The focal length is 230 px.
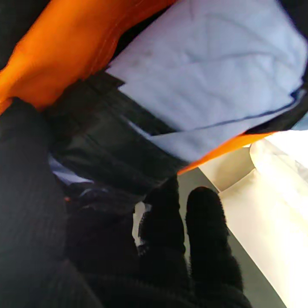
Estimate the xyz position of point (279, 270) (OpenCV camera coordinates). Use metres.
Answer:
(0.259, 0.247, 0.542)

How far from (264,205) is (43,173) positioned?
0.63 m

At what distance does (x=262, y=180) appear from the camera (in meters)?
0.64

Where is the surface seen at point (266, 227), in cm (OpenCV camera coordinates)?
(25.1, 16.9, 58.7)

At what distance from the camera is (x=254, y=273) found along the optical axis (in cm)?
55.5

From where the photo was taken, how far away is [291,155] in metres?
0.42

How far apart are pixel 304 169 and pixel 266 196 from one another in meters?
0.10

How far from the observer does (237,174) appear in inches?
26.28

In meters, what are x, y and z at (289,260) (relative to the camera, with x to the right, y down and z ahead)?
(0.278, 0.224, 0.545)

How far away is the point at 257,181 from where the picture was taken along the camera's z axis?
643 millimetres

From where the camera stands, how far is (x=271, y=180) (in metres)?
0.62

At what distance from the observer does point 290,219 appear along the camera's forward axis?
0.58m

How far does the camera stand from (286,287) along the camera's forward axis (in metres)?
0.53

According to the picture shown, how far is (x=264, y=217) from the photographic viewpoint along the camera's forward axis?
1.957 ft

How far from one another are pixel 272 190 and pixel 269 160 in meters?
0.07
